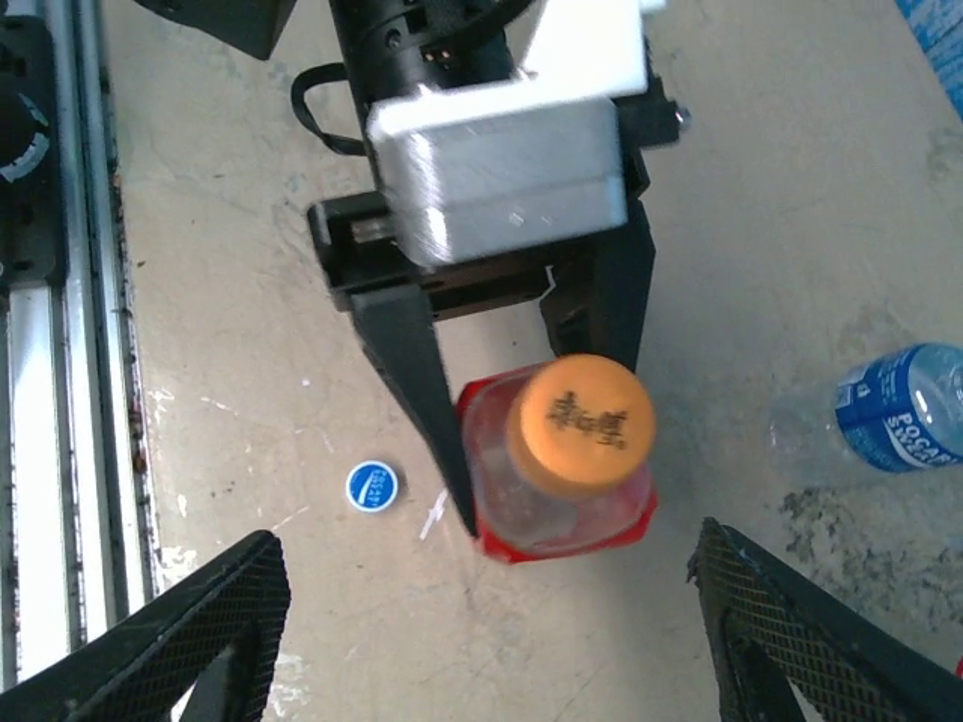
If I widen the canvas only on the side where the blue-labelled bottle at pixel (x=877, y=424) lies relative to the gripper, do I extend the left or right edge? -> Right.
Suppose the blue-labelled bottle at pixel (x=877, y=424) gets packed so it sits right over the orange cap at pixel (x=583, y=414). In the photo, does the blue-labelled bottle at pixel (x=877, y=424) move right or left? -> Left.
